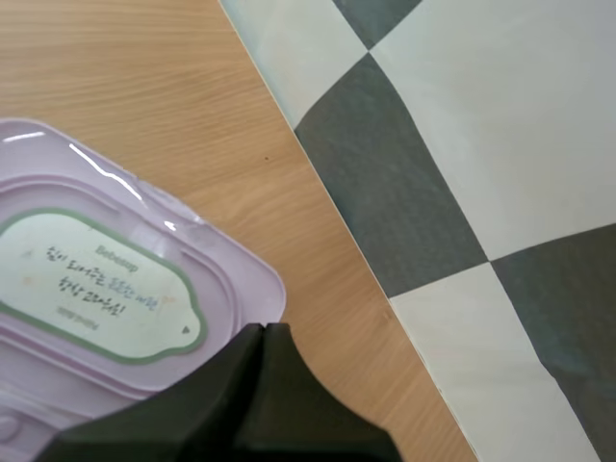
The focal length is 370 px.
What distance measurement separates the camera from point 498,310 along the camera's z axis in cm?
23.0

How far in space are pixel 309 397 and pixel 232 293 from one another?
16.0 centimetres

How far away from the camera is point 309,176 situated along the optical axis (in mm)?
290

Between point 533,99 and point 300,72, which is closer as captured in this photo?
point 533,99

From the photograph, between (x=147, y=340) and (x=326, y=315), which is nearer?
(x=147, y=340)

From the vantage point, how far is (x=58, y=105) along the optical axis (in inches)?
8.28

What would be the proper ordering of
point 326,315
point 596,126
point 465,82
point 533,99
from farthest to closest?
point 326,315
point 465,82
point 533,99
point 596,126

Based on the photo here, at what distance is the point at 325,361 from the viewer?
24.0cm

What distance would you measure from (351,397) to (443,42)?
221 mm

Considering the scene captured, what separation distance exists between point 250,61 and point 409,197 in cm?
17.1

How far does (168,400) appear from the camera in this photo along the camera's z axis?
66 mm

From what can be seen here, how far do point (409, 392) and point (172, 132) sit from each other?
0.24 m

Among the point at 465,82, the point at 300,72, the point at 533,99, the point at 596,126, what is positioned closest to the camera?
the point at 596,126

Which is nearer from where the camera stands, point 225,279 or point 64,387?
point 64,387

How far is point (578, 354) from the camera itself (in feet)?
0.65

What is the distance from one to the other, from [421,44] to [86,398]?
0.25 meters

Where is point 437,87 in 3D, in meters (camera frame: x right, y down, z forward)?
(0.074, -0.086, 0.217)

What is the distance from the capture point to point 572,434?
219 millimetres

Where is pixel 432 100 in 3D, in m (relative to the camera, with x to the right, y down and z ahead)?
(0.073, -0.080, 0.222)

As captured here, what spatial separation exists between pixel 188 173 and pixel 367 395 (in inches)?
7.34

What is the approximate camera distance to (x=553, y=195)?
7.13 inches

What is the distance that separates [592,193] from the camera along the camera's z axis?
16.4 centimetres

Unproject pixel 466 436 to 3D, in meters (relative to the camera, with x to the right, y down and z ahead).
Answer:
(0.117, 0.152, 0.277)
